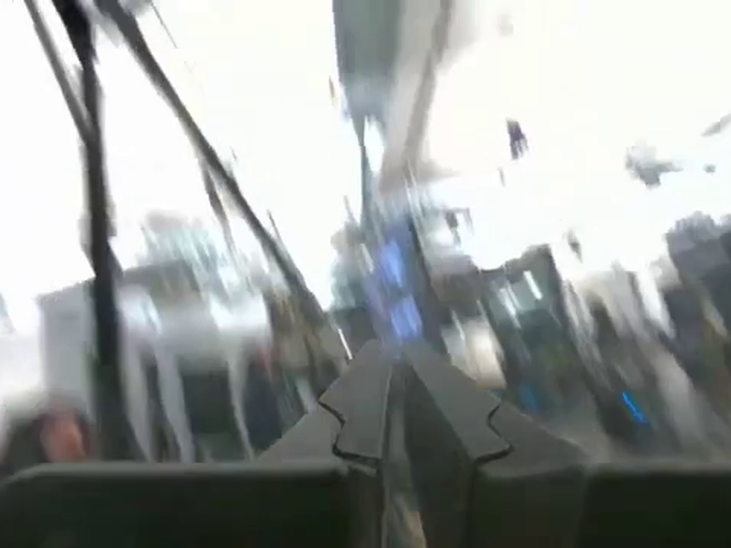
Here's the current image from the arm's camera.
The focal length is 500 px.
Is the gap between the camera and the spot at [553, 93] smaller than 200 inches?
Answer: yep
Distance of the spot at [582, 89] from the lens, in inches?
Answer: Somewhere near 134.6 inches.
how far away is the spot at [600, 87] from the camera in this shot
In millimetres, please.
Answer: It's roughly 3423 millimetres from the lens.
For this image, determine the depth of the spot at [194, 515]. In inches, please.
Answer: About 1.4 inches.
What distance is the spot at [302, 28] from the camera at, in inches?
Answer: About 100.4 inches from the camera.
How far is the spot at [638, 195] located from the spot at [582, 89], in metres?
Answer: They're about 1.266 metres apart.
